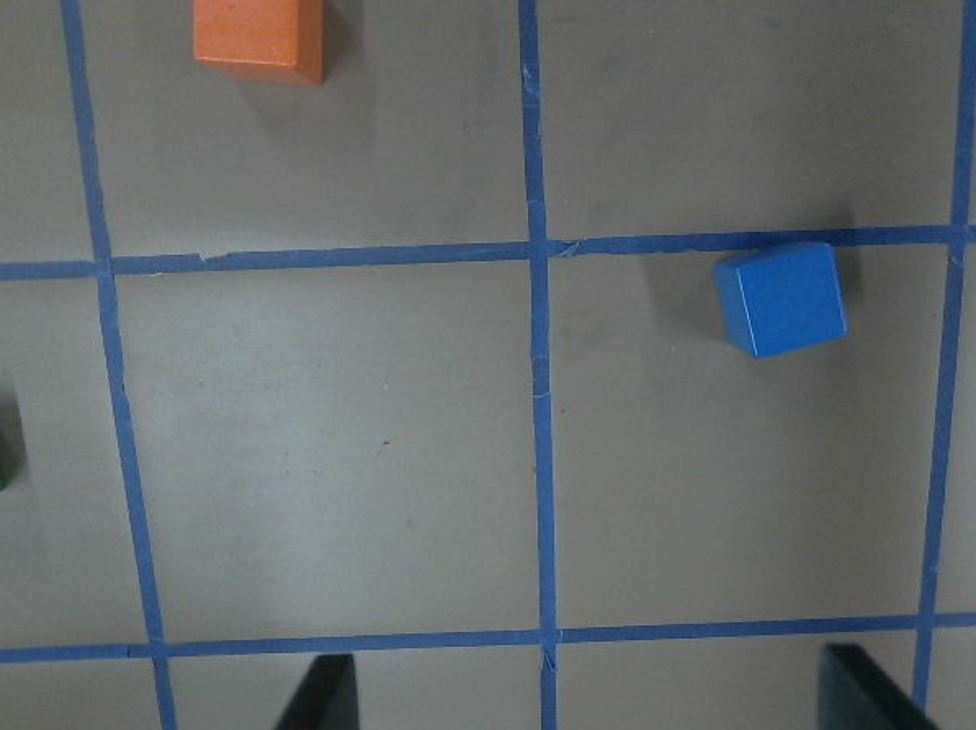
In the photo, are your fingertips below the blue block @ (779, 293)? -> Yes.
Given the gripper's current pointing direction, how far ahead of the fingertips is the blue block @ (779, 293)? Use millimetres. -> 236 millimetres or so.
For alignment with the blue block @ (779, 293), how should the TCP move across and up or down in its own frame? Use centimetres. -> Go 12 centimetres to the right and 8 centimetres up.
